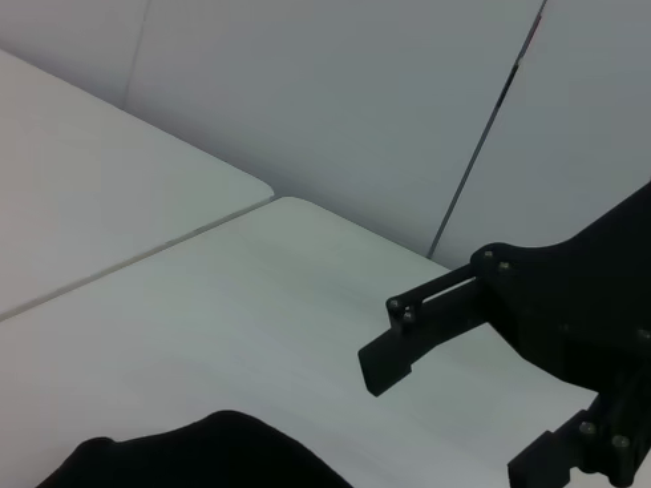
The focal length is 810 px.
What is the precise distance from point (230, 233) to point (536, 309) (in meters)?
0.418

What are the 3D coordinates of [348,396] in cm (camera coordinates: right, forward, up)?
(1.5, 52.0, -9.9)

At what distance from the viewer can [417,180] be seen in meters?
0.790

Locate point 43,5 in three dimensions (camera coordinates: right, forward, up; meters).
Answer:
(-0.303, 0.874, 0.256)

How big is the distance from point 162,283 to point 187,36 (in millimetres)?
359

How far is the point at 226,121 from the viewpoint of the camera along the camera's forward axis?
842 millimetres

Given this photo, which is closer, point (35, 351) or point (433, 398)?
point (35, 351)

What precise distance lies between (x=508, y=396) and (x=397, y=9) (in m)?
0.366

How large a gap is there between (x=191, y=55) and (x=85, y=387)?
485 mm

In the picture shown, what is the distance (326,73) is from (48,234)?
13.26 inches

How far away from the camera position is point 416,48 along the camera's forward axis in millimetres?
754

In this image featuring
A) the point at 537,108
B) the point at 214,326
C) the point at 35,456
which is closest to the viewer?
the point at 35,456

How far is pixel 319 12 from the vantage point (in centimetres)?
77.5

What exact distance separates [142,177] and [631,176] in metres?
0.430

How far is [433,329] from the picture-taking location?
1.054ft

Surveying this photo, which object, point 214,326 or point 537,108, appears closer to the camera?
point 214,326

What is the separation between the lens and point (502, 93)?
2.427ft

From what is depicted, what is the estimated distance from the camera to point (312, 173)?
0.826m

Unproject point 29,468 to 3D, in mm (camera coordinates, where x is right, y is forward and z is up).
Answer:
(-135, 368, -103)

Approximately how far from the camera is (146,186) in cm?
70.1

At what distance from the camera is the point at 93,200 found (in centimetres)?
63.9

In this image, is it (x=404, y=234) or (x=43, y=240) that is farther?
(x=404, y=234)

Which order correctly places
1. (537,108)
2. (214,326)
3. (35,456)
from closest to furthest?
(35,456) < (214,326) < (537,108)
